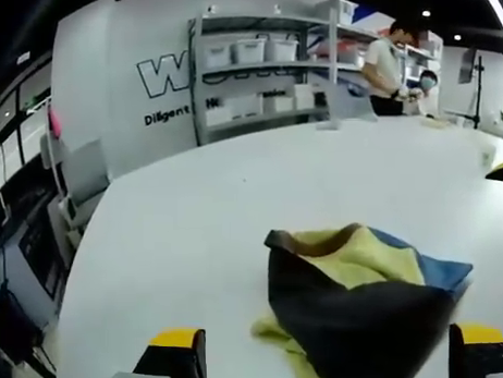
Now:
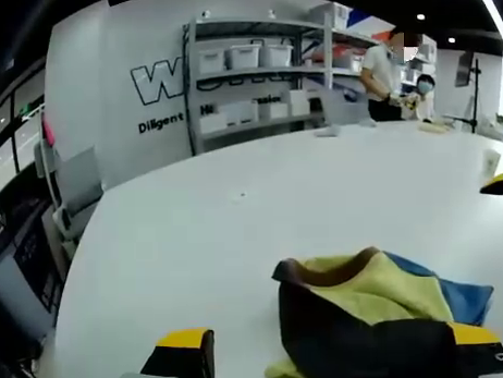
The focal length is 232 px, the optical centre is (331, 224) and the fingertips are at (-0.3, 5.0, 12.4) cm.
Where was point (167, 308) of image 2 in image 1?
[169, 282]
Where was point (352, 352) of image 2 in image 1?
[328, 307]
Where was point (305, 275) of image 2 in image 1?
[294, 244]
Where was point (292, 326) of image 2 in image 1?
[278, 285]
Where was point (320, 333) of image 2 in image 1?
[303, 294]
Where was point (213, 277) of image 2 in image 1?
[213, 251]
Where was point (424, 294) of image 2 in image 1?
[399, 263]
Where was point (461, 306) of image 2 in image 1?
[436, 276]
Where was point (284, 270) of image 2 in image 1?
[275, 237]
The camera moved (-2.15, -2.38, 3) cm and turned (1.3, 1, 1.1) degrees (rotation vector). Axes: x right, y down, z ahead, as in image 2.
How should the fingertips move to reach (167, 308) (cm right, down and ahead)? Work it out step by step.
Same point in image 1: (169, 282)
Lens distortion: too large to triangulate
Depth by eye ≈ 22.8 cm
Right of the camera ≈ -21.2 cm
Down from the camera ≈ 10.9 cm
From the fingertips = (right, down, depth) - fingertips = (-21.2, 10.9, 22.8) - (-0.3, 5.0, 12.4) = (-20.9, 5.9, 10.4) cm
Would the fingertips close on that exact spot? no
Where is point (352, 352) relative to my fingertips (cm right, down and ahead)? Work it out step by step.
Same point in image 1: (328, 307)
Lens distortion: too large to triangulate
Depth by eye ≈ 16.4 cm
Right of the camera ≈ 1.6 cm
Down from the camera ≈ 10.2 cm
From the fingertips = (right, down, depth) - fingertips = (1.6, 10.2, 16.4) - (-0.3, 5.0, 12.4) = (1.9, 5.2, 4.0) cm
Would the fingertips close on that exact spot? no
